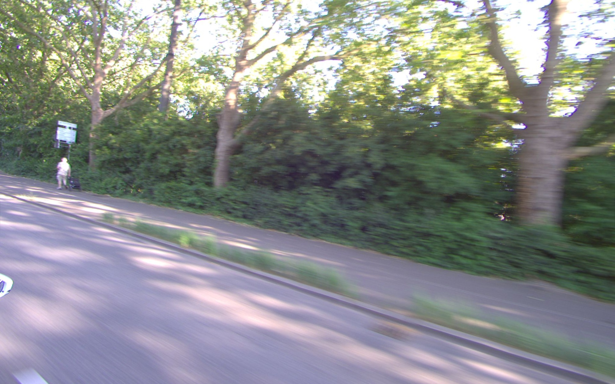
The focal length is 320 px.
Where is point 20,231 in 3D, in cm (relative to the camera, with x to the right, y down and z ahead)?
(-617, 64, 678)

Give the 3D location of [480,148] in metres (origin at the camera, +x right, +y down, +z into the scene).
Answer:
(5.02, -1.48, 9.22)

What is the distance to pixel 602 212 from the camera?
23.1 ft

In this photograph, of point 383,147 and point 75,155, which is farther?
point 75,155

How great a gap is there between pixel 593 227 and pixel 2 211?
1532cm

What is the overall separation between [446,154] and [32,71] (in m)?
28.1

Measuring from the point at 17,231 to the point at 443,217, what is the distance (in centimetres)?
999

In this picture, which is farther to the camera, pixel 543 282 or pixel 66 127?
pixel 66 127

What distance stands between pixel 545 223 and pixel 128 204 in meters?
14.7

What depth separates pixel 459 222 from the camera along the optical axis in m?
8.86

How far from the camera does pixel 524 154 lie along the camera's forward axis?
7792 millimetres

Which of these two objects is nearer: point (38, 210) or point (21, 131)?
point (38, 210)

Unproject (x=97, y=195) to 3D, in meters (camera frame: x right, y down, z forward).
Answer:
(-10.73, -0.24, 16.03)

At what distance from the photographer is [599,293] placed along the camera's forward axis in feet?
21.3

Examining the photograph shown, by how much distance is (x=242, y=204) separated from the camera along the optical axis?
11928 mm

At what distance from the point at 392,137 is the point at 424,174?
1762mm

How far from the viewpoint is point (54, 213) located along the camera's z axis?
9.93 metres

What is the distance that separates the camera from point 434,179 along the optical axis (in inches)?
325

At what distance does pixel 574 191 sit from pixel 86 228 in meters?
12.6

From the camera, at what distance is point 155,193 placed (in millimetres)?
13811

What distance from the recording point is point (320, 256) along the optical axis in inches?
304

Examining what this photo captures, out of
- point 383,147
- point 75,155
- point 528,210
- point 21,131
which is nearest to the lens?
point 528,210

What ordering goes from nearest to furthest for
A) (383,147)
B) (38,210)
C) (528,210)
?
1. (528,210)
2. (383,147)
3. (38,210)
